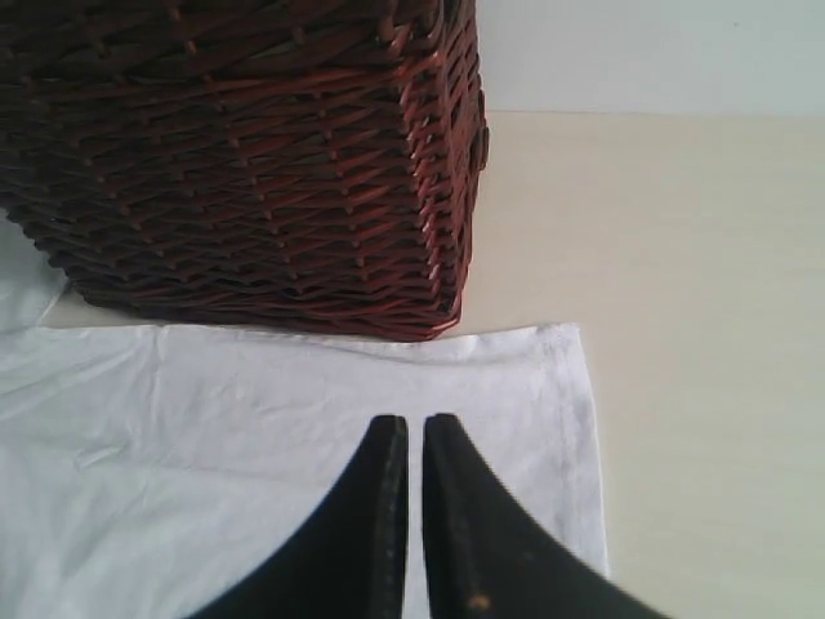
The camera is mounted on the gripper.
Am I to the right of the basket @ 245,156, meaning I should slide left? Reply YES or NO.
YES

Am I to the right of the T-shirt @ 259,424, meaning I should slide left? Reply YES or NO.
YES

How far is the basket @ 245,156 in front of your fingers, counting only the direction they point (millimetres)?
206

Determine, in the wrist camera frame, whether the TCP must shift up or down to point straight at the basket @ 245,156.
up

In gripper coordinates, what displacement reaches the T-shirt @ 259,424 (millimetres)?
left by 93, down by 148, forward by 243

